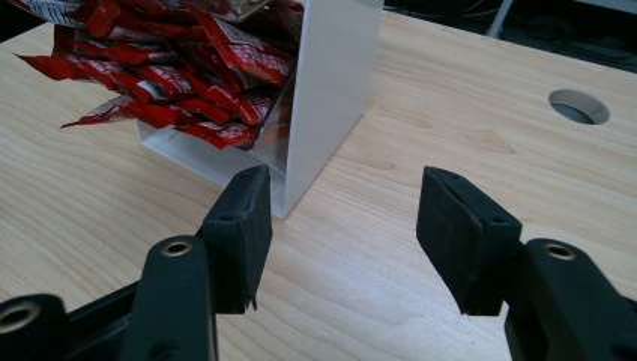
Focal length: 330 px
Prompt: The red sachets near [172, 74] or the point at [562, 18]: which one is farther away from the camera?
Response: The point at [562, 18]

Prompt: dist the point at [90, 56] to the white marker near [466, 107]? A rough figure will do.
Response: No white marker visible

